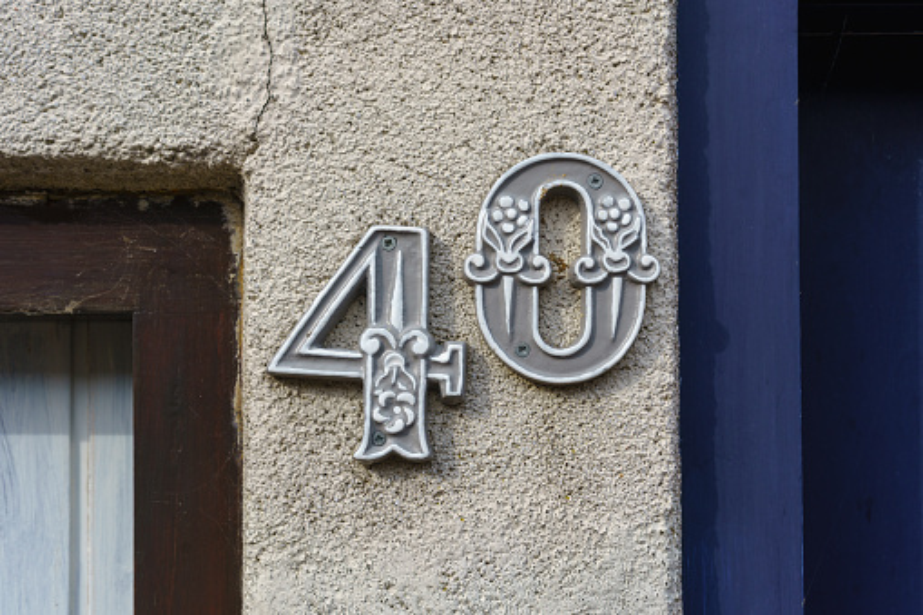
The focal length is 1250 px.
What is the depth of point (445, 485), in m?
0.55
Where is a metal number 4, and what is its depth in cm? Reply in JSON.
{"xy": [381, 343], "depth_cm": 53.7}
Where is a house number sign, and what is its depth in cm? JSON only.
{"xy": [497, 300], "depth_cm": 54.9}
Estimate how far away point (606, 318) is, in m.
0.55
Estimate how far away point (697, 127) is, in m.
0.60
